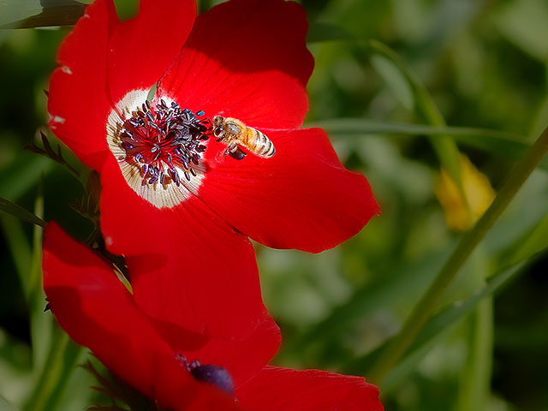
From this vantage point, how far off is the spot at pixel column 192, row 118? Measure in millimeters. Number only. 230
From this vantage point, how far off is the white ring on flower center at column 134, row 168? Measure in millimeters. Number only. 225
Estimate depth: the honeybee at column 241, row 138. Measure in millimeters. Number only. 224
Is the spot at pixel column 197, row 240 set back farther from the camera than the spot at pixel column 145, row 337? Yes or no? Yes
What depth would a depth sensor at the camera report for the red petal at column 182, row 261? Measure in millimeters. Number only. 198
The spot at pixel column 128, row 109 is how far from the camera? Measure in millimeters. Number only. 224
In three-dimensional space, how far apart are the honeybee at column 241, row 138 and the white ring on flower center at column 134, row 168? Measure in millimeters. Number only. 22
need distance the spot at pixel column 197, row 240 to the red petal at column 182, row 261
Measure in millimeters. Number only. 10
